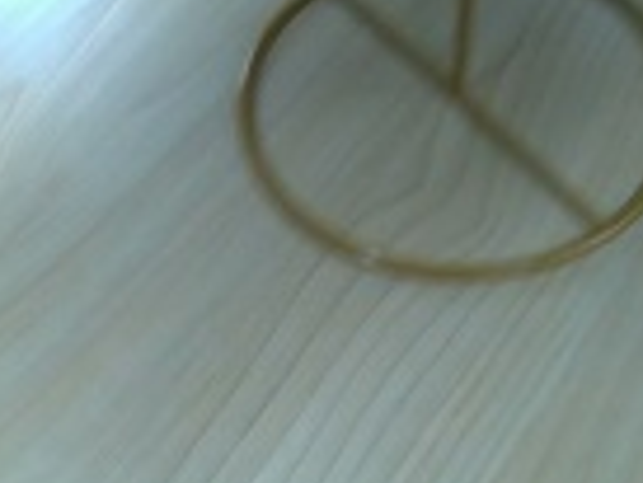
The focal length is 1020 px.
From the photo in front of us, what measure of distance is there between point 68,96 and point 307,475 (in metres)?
0.19

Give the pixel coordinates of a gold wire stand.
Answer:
(462, 110)

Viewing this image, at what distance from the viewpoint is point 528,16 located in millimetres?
412

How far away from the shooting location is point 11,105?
1.332 ft

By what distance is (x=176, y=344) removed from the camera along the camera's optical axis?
342 millimetres

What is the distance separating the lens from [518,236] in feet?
1.17

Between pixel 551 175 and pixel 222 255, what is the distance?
119 millimetres

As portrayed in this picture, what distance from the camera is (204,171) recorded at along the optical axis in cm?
38.1

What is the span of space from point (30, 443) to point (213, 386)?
0.207 ft

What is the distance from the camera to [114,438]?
0.32m

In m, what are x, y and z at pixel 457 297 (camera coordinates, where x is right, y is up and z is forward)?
(0.044, -0.019, 0.346)

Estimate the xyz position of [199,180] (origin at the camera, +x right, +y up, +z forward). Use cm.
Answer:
(-4.6, 2.2, 37.9)

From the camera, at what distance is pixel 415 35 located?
410 millimetres

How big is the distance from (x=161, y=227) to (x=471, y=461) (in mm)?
138

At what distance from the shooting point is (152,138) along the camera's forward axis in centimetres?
39.1
